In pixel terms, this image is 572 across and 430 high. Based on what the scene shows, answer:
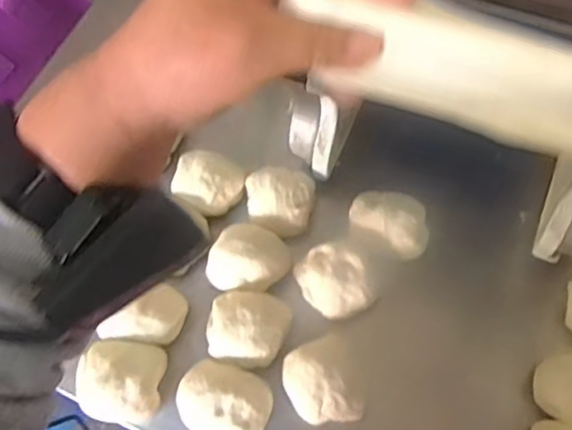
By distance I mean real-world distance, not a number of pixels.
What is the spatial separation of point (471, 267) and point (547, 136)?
38.8 cm

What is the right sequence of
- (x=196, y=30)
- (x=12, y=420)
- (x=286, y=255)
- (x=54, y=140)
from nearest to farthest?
(x=196, y=30) < (x=54, y=140) < (x=12, y=420) < (x=286, y=255)

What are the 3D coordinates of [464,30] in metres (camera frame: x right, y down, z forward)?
(0.071, -0.073, 0.238)

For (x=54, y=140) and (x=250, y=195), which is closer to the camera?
(x=54, y=140)

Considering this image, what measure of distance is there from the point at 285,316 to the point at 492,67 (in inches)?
13.62

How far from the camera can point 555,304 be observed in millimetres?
576

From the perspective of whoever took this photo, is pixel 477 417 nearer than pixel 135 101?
No

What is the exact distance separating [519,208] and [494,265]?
60 mm

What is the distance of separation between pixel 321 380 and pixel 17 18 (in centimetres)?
57.7

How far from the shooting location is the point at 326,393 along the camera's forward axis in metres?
0.503

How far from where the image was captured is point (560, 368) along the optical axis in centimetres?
49.9

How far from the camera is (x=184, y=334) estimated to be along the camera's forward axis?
577mm

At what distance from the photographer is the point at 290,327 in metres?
0.567

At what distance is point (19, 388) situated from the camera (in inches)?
11.51

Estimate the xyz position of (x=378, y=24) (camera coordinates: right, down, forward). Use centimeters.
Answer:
(3.7, -7.7, 24.4)

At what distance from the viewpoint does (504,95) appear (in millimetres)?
239

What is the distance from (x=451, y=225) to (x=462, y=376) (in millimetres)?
146

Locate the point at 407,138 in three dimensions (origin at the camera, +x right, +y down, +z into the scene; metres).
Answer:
(0.121, -0.076, 0.608)

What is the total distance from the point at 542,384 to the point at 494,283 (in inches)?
4.68

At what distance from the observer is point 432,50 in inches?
9.60

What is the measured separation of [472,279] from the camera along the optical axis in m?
0.607

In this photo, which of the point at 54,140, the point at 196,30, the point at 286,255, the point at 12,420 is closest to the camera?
the point at 196,30

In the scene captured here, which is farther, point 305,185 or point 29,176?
point 305,185
